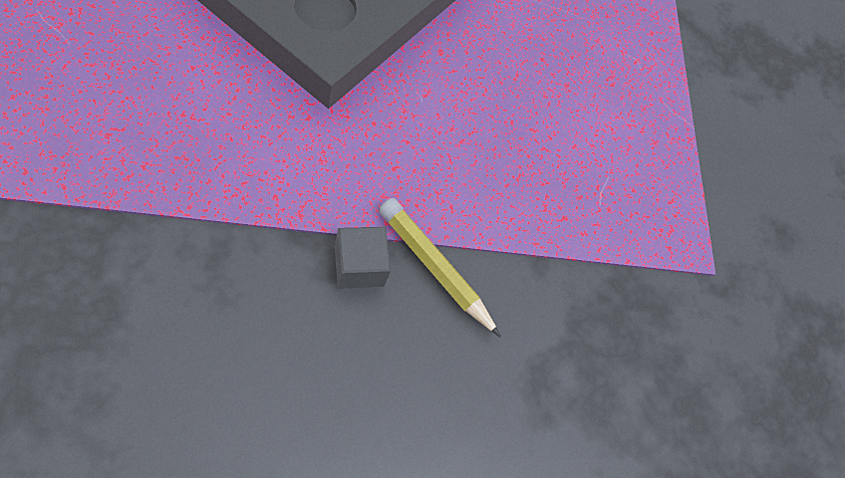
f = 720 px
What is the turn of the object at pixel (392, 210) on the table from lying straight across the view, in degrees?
49
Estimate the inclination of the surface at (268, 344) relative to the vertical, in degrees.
90
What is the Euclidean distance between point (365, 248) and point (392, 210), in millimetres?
30
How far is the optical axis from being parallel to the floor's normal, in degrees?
26
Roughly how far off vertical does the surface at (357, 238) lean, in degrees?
90
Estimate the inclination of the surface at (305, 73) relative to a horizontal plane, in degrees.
90
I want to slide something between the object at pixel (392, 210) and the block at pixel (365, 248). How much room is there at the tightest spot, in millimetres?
8
